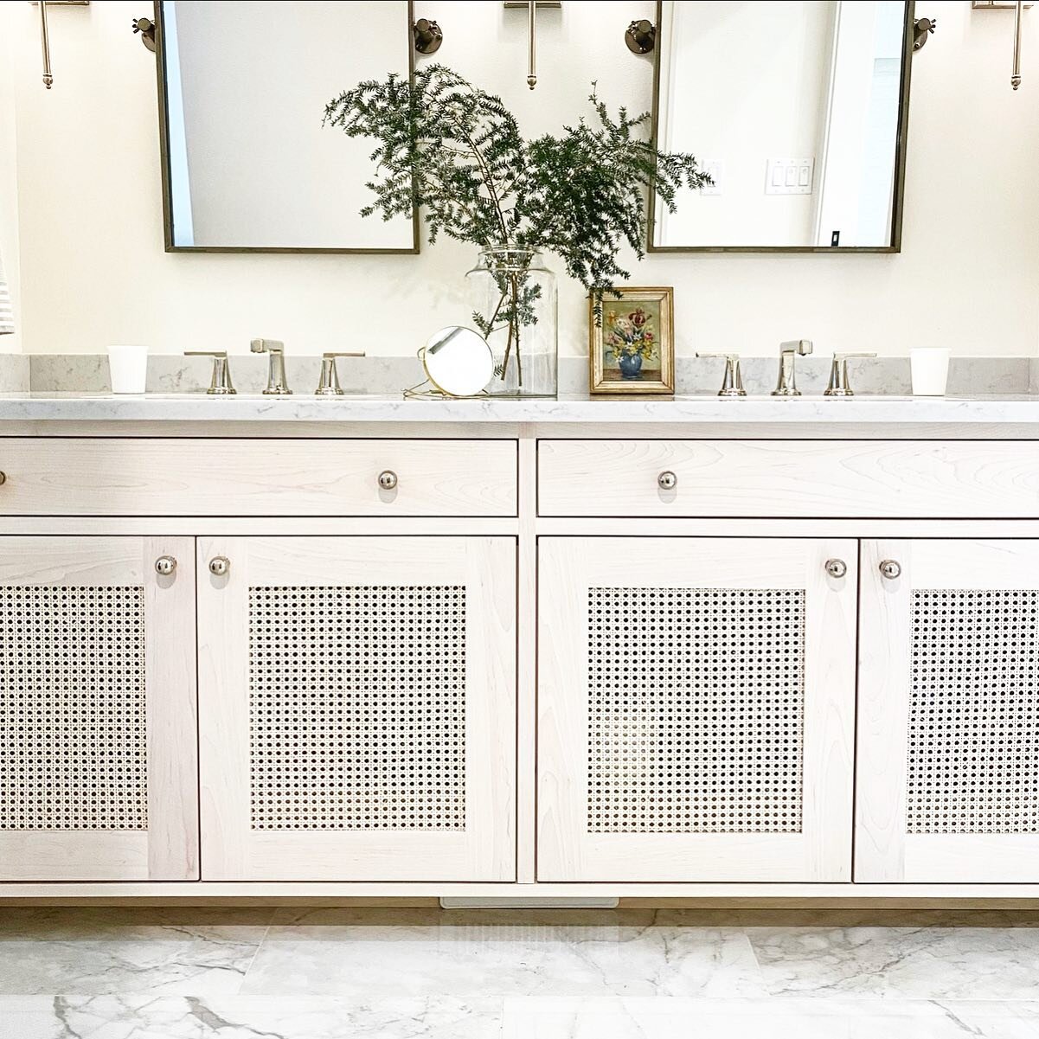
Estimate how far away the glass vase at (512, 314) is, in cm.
183.7
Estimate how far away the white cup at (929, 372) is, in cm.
193.8
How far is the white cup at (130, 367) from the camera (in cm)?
190.4
